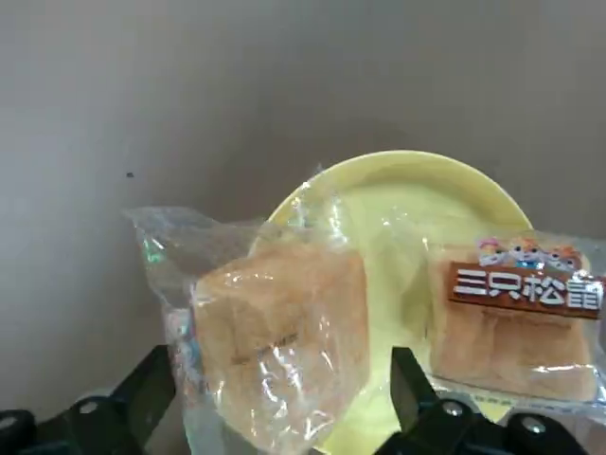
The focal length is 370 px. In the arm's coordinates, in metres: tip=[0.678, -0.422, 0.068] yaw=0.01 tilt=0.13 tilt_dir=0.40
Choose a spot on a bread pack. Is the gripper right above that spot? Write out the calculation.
Bread pack: at (280, 313)
Going straight down, the gripper lands at: (285, 351)
Error right in the picture ≈ -0.003 m
Error up in the picture ≈ 0.022 m
Picture right, in the arm's axes = (cos(yaw), sin(yaw)) = (cos(0.01), sin(0.01)) = (1.000, 0.010)
Picture up, in the arm's axes = (-sin(yaw), cos(yaw)) = (-0.010, 1.000)
Move = error right × picture right + error up × picture up = -0.003 × (1.000, 0.010) + 0.022 × (-0.010, 1.000) = (-0.003, 0.022) m
Target = tip + move = (0.678, -0.422) + (-0.003, 0.022) = (0.675, -0.400) m
Length of the move = √((-0.003)² + 0.022²) = 0.022 m
Lined up (within 0.02 m)? 0.022 ≥ 0.02, so no
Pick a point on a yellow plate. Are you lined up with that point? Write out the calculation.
Yellow plate: at (382, 184)
Going straight down, the gripper lands at: (285, 351)
Error right in the picture ≈ 0.060 m
Error up in the picture ≈ 0.074 m
Picture right, in the arm's axes = (cos(yaw), sin(yaw)) = (cos(0.01), sin(0.01)) = (1.000, 0.010)
Picture up, in the arm's axes = (-sin(yaw), cos(yaw)) = (-0.010, 1.000)
Move = error right × picture right + error up × picture up = 0.060 × (1.000, 0.010) + 0.074 × (-0.010, 1.000) = (0.059, 0.075) m
Target = tip + move = (0.678, -0.422) + (0.059, 0.075) = (0.737, -0.347) m
Length of the move = √(0.059² + 0.075²) = 0.095 m
Lined up (within 0.02 m)? 0.095 ≥ 0.02, so no
